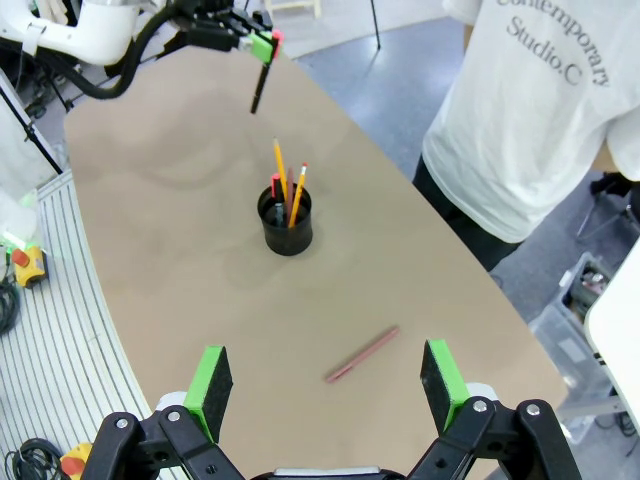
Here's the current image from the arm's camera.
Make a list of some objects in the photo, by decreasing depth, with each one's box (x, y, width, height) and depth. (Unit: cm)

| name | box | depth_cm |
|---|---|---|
| clear plastic bin | [551, 252, 62, 86] | 136.9 |
| clear plastic bin | [529, 302, 83, 141] | 135.0 |
| black pencil cup | [257, 188, 56, 68] | 56.3 |
| pink pencil | [325, 326, 75, 57] | 54.4 |
| white table | [585, 241, 55, 187] | 54.2 |

